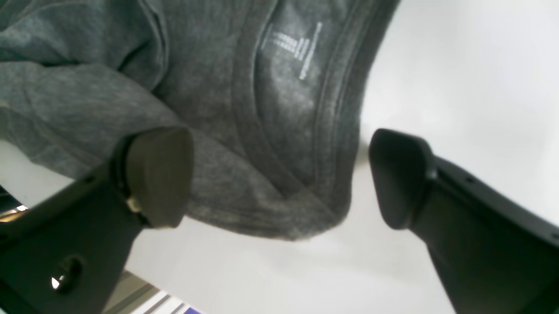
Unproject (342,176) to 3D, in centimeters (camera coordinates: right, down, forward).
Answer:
(3.3, 1.0, 12.6)

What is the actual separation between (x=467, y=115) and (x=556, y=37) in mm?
43

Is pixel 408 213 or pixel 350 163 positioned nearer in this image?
pixel 408 213

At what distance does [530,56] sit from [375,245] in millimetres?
108

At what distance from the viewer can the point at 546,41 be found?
0.313 ft

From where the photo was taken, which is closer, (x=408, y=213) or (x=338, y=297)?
(x=408, y=213)

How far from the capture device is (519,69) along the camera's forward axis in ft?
0.33

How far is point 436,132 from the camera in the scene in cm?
11.3

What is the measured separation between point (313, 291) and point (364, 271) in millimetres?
32

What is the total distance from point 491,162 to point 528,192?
0.76 inches

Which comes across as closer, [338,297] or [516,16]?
[516,16]

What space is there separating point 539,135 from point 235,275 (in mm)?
174

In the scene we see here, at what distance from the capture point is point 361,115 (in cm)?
12.3

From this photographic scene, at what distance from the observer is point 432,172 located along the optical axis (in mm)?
66

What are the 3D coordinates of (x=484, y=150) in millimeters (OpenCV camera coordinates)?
(92, -3, 107)

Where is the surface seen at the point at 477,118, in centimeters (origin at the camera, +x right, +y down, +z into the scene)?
(8.9, -1.7, 10.7)

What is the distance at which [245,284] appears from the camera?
0.15 metres

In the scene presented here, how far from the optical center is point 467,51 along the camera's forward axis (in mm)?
105

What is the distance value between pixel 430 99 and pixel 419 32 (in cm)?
3.2

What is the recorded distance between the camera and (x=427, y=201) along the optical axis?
6.9 centimetres

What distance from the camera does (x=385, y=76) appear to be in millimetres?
118
